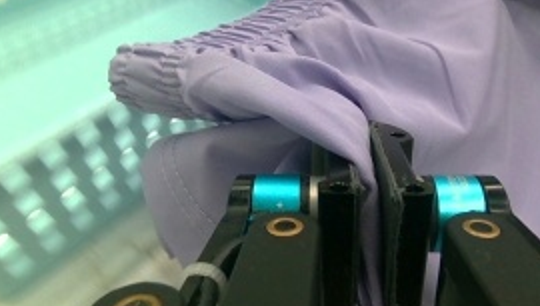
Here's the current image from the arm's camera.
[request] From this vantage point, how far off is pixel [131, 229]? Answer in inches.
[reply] Roughly 9.3 inches.
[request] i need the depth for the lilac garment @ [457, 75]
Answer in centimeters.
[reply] About 12.5 centimeters.
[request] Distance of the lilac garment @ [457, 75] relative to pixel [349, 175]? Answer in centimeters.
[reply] Straight line: 6.2 centimeters.
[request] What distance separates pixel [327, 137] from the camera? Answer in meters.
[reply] It's 0.093 meters away.
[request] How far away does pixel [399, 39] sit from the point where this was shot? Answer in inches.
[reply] Approximately 5.2 inches.
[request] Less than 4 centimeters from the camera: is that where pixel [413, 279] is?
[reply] no
